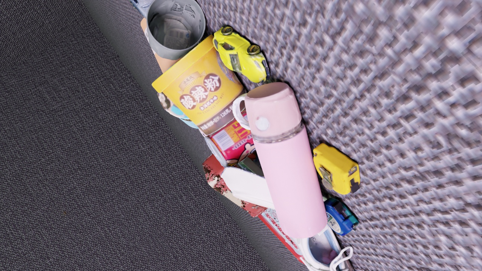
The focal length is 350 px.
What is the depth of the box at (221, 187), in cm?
75.8
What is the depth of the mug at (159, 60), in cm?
67.4
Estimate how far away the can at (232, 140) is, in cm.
56.3
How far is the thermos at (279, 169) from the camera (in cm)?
43.8
